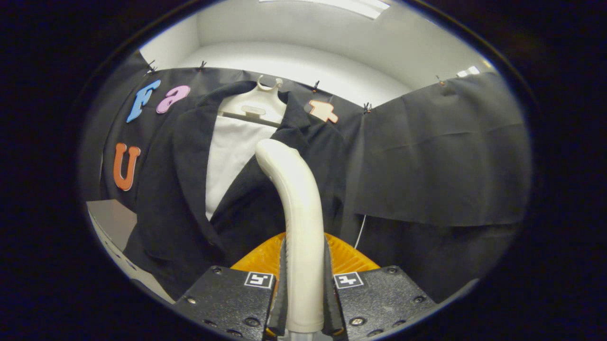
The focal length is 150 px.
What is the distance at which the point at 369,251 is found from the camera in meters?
0.640

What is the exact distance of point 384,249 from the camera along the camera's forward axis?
1.835 feet

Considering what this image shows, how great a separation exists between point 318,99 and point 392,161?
1.844 ft

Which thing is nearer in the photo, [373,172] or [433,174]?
[433,174]

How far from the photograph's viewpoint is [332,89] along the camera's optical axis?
85.3 cm

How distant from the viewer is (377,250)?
596 mm

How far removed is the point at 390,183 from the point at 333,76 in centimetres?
96.4

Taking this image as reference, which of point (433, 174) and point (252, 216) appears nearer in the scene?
point (252, 216)

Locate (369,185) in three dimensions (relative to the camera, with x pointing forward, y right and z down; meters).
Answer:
(0.697, 0.300, 0.073)

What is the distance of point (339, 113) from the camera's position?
2.658ft

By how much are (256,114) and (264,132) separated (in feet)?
0.167

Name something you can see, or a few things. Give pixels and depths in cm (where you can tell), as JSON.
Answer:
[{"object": "steamer", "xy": [296, 213], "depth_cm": 11.3}, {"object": "white hanger", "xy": [258, 104]}, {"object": "jacket", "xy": [189, 189], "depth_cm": 15.4}, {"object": "white shirt", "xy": [227, 156], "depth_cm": 20.4}]

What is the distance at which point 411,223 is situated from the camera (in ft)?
1.547

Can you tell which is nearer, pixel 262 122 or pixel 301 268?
pixel 301 268

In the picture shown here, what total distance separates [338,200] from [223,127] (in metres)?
0.237

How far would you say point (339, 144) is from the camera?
11.44 inches

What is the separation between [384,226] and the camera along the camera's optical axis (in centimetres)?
61.3

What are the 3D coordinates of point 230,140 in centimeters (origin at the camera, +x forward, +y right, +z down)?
(21.1, -11.9, -5.6)
